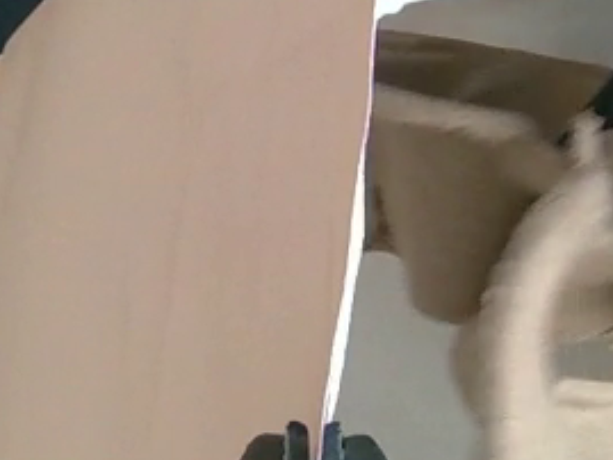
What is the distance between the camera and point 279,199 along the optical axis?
0.13 m

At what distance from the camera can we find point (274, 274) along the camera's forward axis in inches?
5.09

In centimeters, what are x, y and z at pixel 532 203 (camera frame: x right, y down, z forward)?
(3.8, -0.5, 15.1)

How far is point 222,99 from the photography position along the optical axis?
153 mm

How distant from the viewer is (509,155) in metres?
0.16

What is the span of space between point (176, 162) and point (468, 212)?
5.3 centimetres

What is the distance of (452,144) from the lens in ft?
0.54

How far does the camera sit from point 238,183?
14.3 centimetres

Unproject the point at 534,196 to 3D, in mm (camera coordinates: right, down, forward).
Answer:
(38, -6, 151)

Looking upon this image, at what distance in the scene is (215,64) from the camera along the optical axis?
157 mm

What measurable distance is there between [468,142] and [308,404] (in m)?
0.07

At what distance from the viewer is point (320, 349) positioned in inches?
4.56
